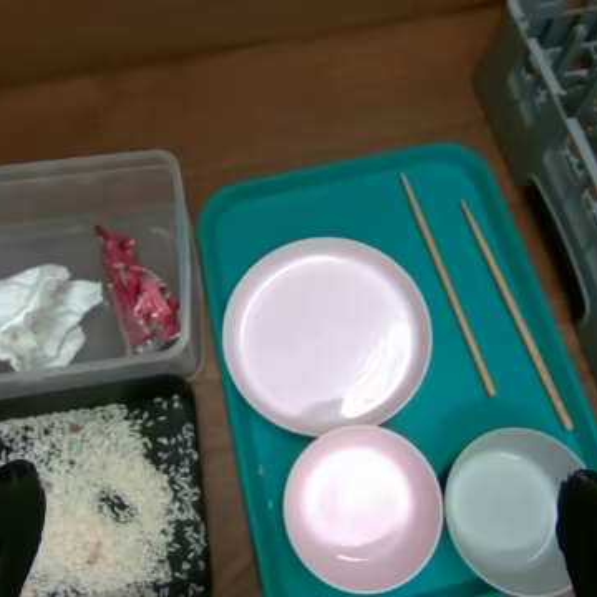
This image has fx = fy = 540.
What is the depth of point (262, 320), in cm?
49.6
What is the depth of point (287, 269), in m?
0.51
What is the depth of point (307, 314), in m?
0.50
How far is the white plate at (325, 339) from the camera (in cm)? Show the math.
Physical size ≈ 18.4 cm
Opposite edges: (225, 353), (428, 315)
Size in the image = √((428 − 225)² + (353 − 315)²) = 207 px
Depth = focal length × physical size / size in the image = 540 × 18.4 / 207 = 48.0 cm
